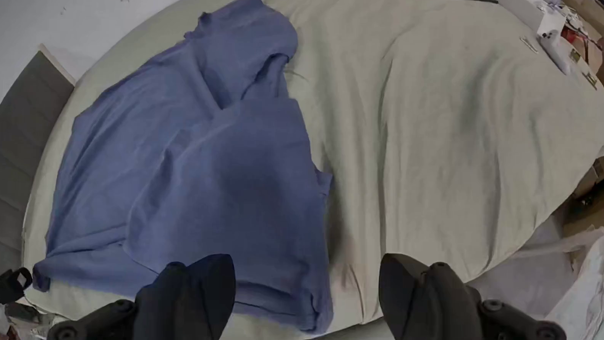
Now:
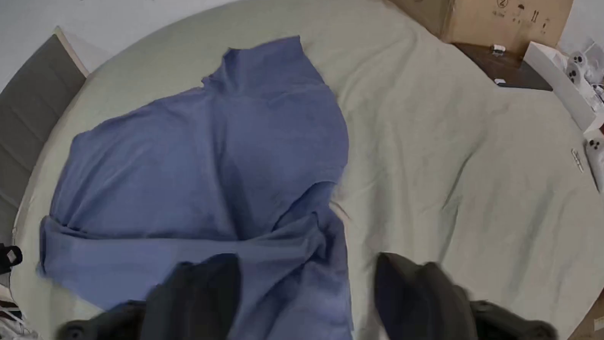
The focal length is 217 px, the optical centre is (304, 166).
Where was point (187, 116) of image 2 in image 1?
[174, 59]
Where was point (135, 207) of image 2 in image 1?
[134, 127]
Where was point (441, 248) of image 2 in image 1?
[381, 81]
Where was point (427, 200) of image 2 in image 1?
[363, 56]
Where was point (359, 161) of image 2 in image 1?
[305, 45]
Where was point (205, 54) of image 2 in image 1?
[183, 24]
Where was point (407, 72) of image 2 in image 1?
out of view
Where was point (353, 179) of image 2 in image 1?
[301, 55]
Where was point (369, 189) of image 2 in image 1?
[314, 57]
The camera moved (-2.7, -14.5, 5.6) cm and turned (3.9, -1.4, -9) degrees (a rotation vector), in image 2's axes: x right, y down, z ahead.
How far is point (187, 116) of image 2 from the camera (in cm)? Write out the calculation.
In image 1: (174, 59)
Lens distortion: too large to triangulate
Estimated depth ≈ 31.8 cm
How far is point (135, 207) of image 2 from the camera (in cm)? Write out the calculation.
In image 1: (134, 127)
Lens distortion: too large to triangulate
Estimated depth ≈ 24.1 cm
